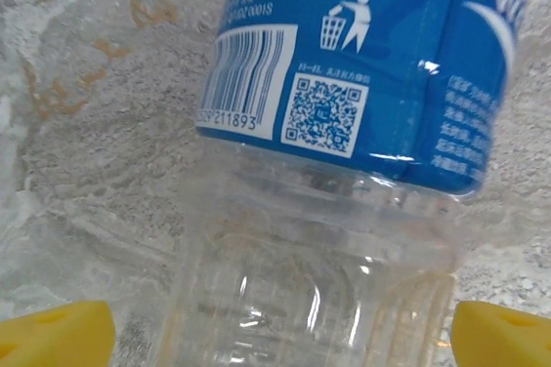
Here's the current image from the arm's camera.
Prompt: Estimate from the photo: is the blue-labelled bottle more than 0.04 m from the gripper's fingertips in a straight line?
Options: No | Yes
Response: Yes

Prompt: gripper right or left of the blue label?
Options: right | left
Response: left

